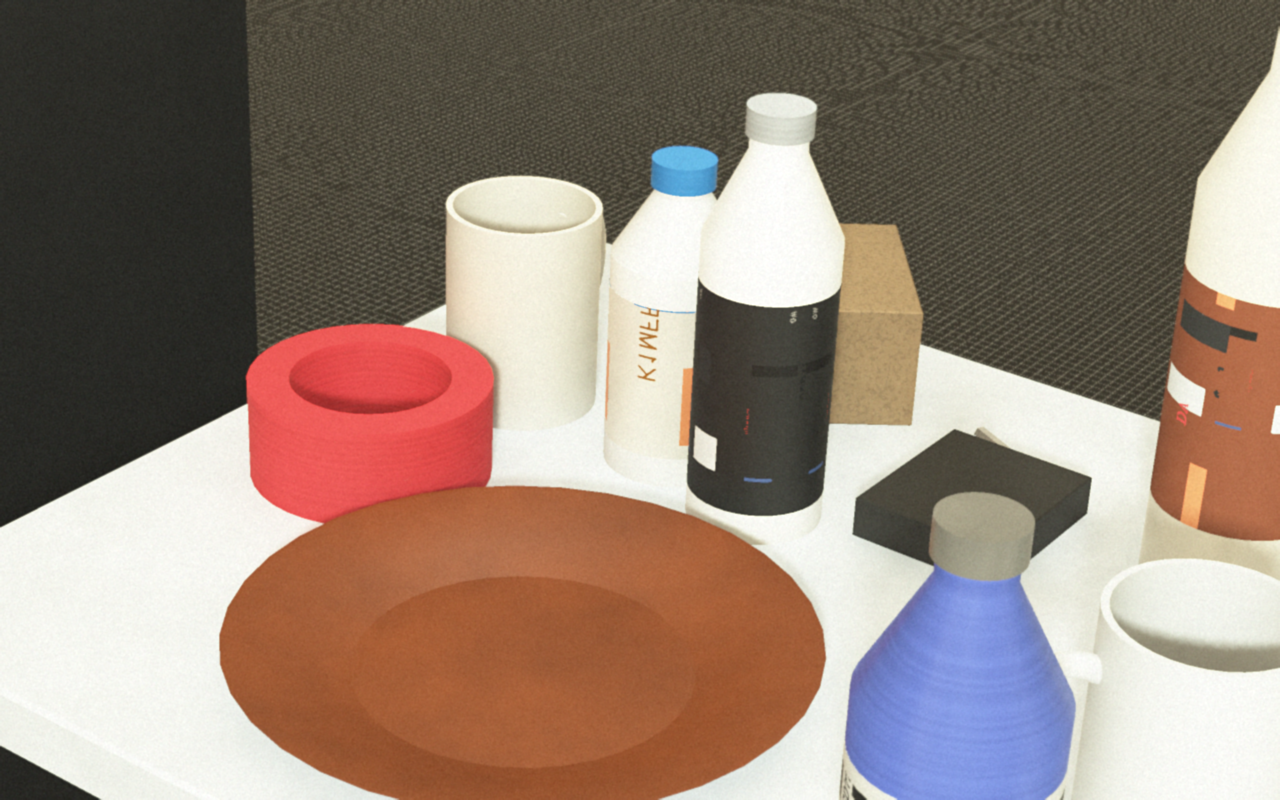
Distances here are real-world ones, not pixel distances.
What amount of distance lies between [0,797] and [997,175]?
203.6cm

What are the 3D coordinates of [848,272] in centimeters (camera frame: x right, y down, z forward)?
(10.5, -6.4, 122.4)

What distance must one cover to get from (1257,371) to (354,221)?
2157mm

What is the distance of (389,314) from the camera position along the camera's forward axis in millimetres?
2823

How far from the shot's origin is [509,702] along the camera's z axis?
3.200 feet

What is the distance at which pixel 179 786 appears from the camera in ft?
3.038

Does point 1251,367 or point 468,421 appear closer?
point 1251,367

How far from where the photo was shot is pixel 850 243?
49.51 inches

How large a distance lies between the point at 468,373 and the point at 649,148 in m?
2.221

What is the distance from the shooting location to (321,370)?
1.160 metres

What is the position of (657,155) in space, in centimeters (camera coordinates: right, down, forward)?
(0.8, -11.2, 110.8)

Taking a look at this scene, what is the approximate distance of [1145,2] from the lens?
158.33 inches

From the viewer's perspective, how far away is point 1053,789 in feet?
2.408

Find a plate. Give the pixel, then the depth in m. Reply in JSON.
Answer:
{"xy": [522, 647], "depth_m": 1.012}

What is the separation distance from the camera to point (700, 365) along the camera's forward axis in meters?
1.082

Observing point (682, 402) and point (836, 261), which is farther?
point (682, 402)

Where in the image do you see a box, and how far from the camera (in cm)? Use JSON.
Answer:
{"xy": [964, 469], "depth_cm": 113.1}

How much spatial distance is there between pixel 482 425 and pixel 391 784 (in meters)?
0.257

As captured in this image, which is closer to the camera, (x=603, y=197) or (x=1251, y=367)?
(x=1251, y=367)
